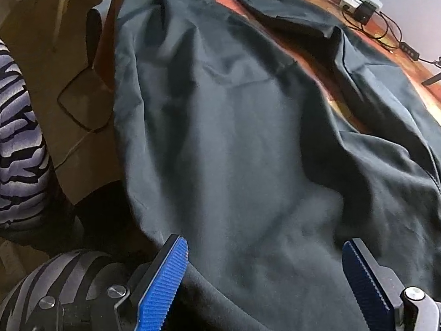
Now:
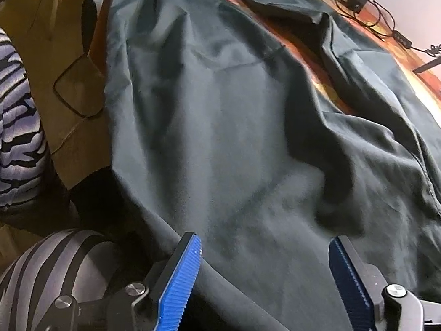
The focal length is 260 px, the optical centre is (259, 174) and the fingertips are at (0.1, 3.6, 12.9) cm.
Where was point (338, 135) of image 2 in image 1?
[356, 156]
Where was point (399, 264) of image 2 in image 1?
[416, 285]
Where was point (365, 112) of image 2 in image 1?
[379, 129]
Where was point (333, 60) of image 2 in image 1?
[346, 76]
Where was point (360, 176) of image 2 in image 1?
[378, 199]
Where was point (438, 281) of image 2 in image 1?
out of view
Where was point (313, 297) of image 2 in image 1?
[333, 322]
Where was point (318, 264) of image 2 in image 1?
[337, 290]
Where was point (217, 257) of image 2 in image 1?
[235, 286]
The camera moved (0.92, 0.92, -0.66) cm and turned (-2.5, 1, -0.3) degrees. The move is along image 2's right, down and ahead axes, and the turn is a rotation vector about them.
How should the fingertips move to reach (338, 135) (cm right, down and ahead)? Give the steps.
Match in image 1: (356, 156)
Lens distortion: too large to triangulate
Estimated depth ≈ 20.5 cm
Right of the camera ≈ 6.5 cm
Down from the camera ≈ -3.2 cm
From the fingertips = (right, down, depth) - fingertips = (6.5, -3.2, 20.5) - (0.1, 3.6, 12.9) = (6.4, -6.8, 7.6) cm
Would closing now pinch that exact spot? no
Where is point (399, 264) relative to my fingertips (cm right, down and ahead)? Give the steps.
Match in image 1: (416, 285)
Lens distortion: too large to triangulate
Estimated depth ≈ 17.6 cm
Right of the camera ≈ 11.2 cm
Down from the camera ≈ 7.2 cm
From the fingertips = (right, down, depth) - fingertips = (11.2, 7.2, 17.6) - (0.1, 3.6, 12.9) = (11.1, 3.6, 4.7) cm
Would closing now pinch that exact spot? no
